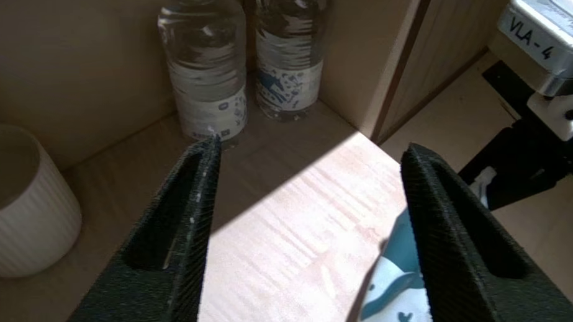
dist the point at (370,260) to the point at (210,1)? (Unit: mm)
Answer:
256 millimeters
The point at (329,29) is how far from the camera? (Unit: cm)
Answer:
40.2 centimeters
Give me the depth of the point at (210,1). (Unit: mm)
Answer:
308 millimeters
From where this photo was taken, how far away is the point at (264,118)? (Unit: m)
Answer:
0.453 meters
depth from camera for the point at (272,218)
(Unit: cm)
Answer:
38.0 centimeters
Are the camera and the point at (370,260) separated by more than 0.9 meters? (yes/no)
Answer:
no
